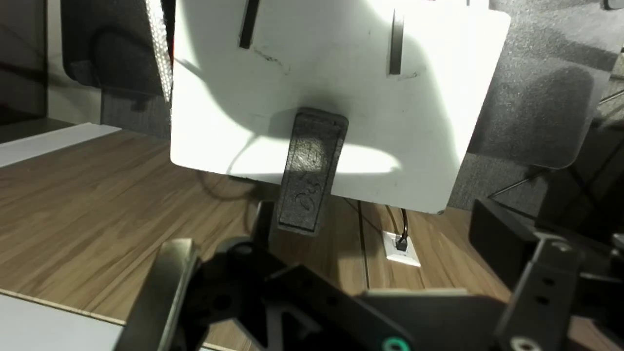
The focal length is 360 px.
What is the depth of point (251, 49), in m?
0.351
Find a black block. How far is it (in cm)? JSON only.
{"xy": [312, 170], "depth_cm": 35.6}
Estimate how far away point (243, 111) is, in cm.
36.9
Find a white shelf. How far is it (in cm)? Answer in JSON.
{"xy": [380, 111], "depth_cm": 35.5}
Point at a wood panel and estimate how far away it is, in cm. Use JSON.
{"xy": [122, 220], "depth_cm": 77.4}
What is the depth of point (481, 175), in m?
1.336
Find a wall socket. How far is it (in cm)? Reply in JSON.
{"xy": [408, 255], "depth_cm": 92.0}
